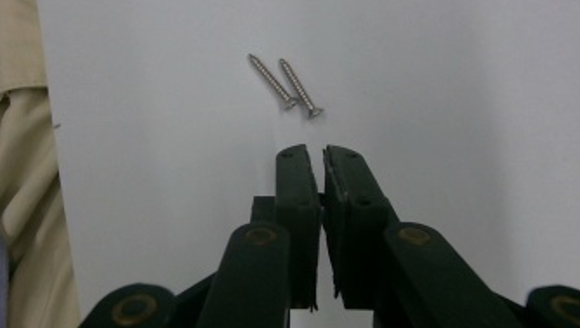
What depth would a depth sensor at the camera report for pixel (x=58, y=94)?
[1] 8 inches [2] 5 inches [3] 3 inches [4] 4 inches
2
Estimate the distance that separates pixel (x=138, y=278) and pixel (x=488, y=179).
[1] 5 inches [2] 11 inches [3] 21 inches
1
does pixel (x=365, y=191) sit further than 4 inches away from the lens
[1] Yes [2] No
2
Give me the depth of pixel (x=488, y=179).
[1] 12 inches [2] 6 inches [3] 3 inches [4] 26 inches
2
Let me know the depth of pixel (x=63, y=124).
[1] 9 inches [2] 5 inches
2
